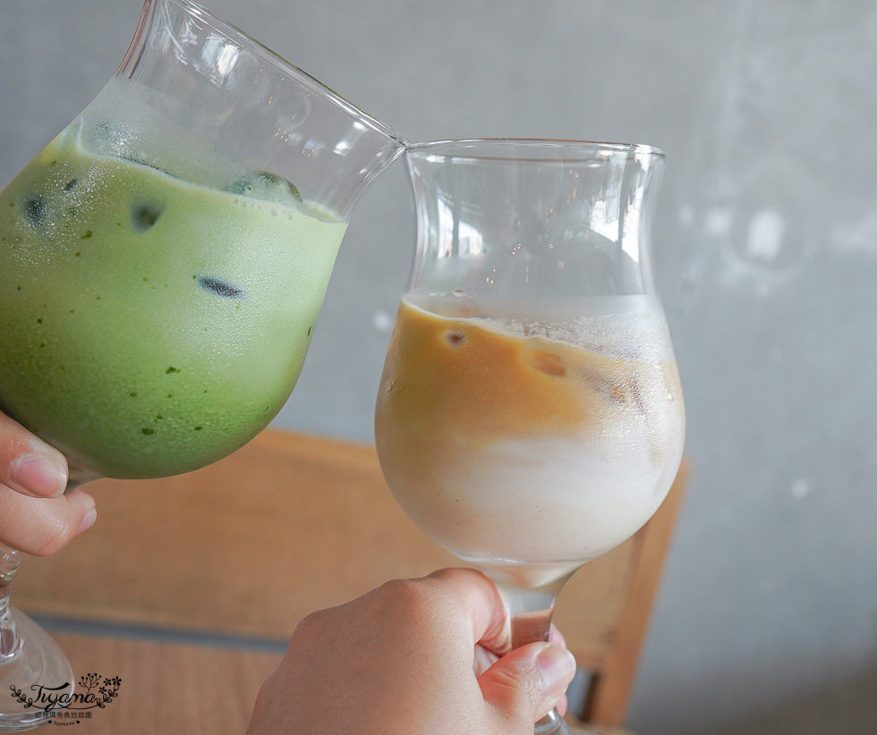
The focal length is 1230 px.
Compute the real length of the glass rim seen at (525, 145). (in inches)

Approximately 2.9 inches.

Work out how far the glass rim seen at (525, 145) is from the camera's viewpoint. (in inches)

13.6 inches or so.

